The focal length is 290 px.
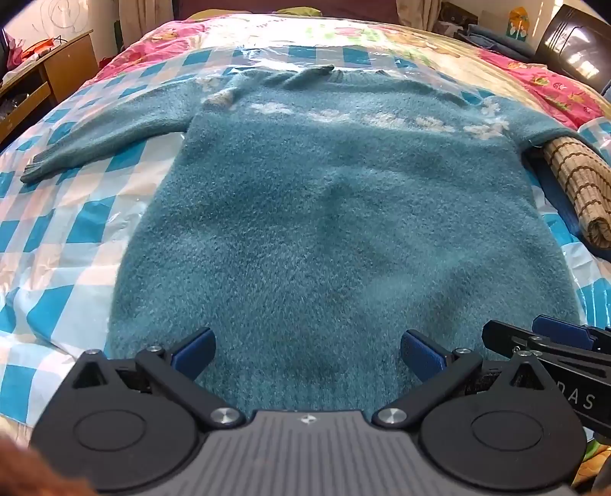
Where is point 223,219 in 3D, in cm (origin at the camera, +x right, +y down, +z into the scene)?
(-6.6, -3.5, 22.1)

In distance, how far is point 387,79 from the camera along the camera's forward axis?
39.0 centimetres

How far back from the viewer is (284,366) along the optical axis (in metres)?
0.165

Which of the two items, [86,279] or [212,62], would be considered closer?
[86,279]

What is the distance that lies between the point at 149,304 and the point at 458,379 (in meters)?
0.183

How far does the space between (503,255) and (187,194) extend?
28.9 cm

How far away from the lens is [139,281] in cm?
18.0

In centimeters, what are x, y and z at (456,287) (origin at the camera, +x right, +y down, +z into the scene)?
(11.4, 1.9, 19.5)

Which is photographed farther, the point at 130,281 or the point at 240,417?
the point at 130,281

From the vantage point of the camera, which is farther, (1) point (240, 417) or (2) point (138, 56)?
(2) point (138, 56)

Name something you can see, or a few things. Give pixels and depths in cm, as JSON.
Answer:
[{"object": "sweater", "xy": [336, 229], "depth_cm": 22.1}, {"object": "checked sheet", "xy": [69, 229], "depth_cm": 23.5}]

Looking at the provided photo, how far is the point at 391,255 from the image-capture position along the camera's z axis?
0.210 meters

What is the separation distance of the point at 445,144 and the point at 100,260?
1.250 ft

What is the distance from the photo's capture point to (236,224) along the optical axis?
0.220 meters

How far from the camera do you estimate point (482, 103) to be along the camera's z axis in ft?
1.174

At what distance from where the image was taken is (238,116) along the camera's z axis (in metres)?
0.297

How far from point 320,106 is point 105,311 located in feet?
1.090

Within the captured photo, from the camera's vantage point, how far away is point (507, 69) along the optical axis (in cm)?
68.2
